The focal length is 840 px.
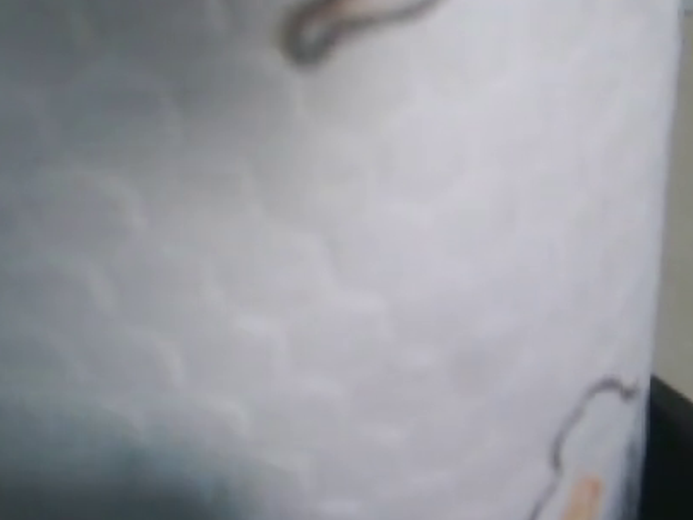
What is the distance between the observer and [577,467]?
7.6 centimetres

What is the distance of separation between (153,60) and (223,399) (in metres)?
0.024

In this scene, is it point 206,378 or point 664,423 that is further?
point 664,423

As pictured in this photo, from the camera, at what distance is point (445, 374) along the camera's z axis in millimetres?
64

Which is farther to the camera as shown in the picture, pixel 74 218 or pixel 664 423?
pixel 664 423

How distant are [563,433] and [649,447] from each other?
2.7 centimetres

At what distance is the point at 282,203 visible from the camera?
0.055 metres

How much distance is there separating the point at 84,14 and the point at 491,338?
37 mm

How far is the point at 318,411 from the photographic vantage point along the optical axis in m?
0.062

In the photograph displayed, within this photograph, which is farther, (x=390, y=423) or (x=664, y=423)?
(x=664, y=423)

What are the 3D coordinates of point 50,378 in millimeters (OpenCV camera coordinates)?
(-20, 8, 59)

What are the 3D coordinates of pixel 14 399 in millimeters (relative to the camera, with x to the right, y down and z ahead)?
(-23, 10, 60)

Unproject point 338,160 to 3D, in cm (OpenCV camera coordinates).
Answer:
(0.0, -0.6, 5.5)

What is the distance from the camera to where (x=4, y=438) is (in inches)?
2.48

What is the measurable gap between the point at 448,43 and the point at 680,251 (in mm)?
327

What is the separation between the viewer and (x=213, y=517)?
6.4 cm

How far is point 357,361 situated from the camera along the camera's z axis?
0.061m

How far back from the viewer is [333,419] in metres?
0.062

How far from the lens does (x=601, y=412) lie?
0.076 m
